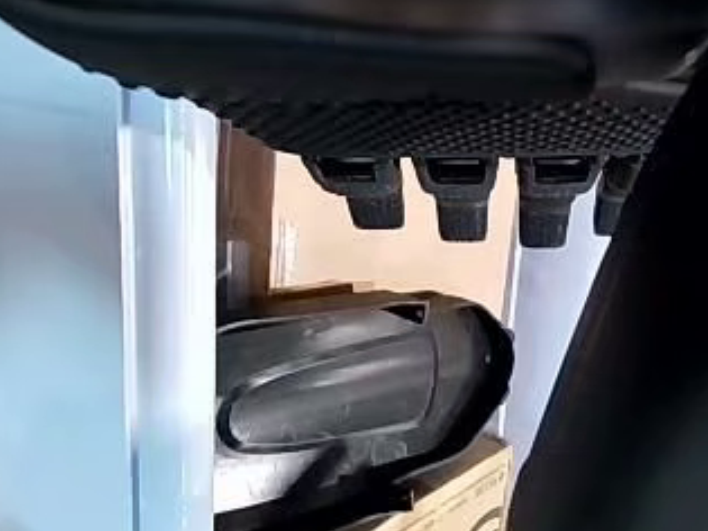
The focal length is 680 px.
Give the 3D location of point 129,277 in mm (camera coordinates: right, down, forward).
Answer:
(-79, 6, 276)

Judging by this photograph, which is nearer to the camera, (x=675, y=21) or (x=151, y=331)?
(x=675, y=21)

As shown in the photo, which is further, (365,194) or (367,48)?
(365,194)

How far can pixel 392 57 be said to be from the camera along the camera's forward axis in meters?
0.057

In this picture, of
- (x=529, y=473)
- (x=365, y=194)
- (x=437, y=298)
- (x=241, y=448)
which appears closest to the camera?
(x=529, y=473)

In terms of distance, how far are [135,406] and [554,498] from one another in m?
0.236

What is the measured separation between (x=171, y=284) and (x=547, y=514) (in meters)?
0.216

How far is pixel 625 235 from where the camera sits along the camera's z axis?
5.9 cm

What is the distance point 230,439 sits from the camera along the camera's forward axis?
1.249 ft

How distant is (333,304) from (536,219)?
0.852 ft

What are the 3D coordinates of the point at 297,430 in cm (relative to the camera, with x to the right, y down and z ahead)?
(-3.0, 9.5, 40.0)

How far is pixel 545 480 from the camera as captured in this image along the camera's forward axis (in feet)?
0.217

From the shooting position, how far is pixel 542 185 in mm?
142

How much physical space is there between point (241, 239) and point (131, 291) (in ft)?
0.477

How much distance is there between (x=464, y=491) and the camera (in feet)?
1.607

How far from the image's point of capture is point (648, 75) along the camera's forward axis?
0.055m

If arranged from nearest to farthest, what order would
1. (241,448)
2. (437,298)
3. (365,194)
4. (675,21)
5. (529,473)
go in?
(675,21) → (529,473) → (365,194) → (241,448) → (437,298)

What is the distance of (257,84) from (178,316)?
0.686ft

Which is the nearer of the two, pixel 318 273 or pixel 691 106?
pixel 691 106

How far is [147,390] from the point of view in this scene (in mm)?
272

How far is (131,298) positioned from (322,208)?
0.151 metres

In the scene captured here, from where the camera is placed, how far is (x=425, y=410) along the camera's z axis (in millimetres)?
459

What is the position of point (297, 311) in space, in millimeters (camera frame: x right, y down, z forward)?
(-29, 27, 397)
